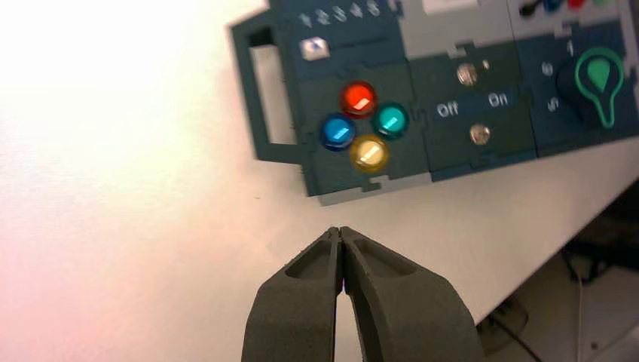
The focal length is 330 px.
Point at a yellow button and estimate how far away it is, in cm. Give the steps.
Position in the image: (369, 150)
Opposite edges: (350, 153), (388, 153)
Apparent size = 388 - 350 = 38 px
Real size ~ 3.3 cm
Depth = focal length * real size / apparent size = 330 * 3.3 / 38 = 28.7 cm
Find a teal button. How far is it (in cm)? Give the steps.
Position in the image: (391, 120)
Opposite edges: (384, 135), (399, 105)
Apparent size = sqrt((399 - 384)**2 + (135 - 105)**2) = 34 px
Real size ~ 2.9 cm
Depth = focal length * real size / apparent size = 330 * 2.9 / 34 = 28.1 cm
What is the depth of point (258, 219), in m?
0.373
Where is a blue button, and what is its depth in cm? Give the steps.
Position in the image: (338, 130)
Opposite edges: (338, 115), (338, 149)
Apparent size = 149 - 115 = 34 px
Real size ~ 3.0 cm
Depth = focal length * real size / apparent size = 330 * 3.0 / 34 = 29.1 cm
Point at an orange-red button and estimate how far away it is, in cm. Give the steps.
Position in the image: (358, 96)
Opposite edges: (358, 81), (358, 117)
Apparent size = 117 - 81 = 36 px
Real size ~ 3.0 cm
Depth = focal length * real size / apparent size = 330 * 3.0 / 36 = 27.5 cm
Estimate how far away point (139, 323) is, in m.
0.369
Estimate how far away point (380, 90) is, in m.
0.287
